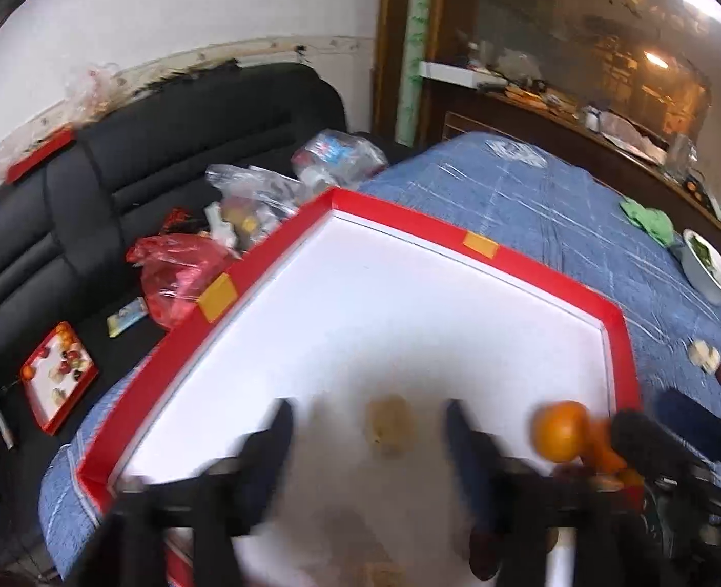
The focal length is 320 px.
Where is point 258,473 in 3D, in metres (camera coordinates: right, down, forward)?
(-0.030, 0.050, 0.076)

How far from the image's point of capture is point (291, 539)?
0.311 feet

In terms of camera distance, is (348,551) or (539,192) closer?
(348,551)

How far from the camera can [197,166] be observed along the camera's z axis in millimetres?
728

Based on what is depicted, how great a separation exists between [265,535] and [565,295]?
235 millimetres

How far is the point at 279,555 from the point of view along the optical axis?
89mm

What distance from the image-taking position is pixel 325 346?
0.161 metres

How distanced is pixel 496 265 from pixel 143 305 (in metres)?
0.691

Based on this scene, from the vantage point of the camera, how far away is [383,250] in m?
0.220

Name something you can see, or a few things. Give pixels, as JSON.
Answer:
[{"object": "black sofa", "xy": [91, 181]}, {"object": "red-rimmed white tray", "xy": [553, 269]}]

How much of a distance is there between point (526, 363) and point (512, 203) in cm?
22.9

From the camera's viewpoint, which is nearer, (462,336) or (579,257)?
(462,336)

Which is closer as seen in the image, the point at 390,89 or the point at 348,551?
the point at 348,551

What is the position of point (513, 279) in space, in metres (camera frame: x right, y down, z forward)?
(0.110, -0.012, 0.210)

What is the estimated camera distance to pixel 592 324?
0.194m

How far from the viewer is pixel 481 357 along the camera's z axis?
16.5 centimetres

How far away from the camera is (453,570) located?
0.287ft

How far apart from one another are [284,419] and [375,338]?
3.01 inches
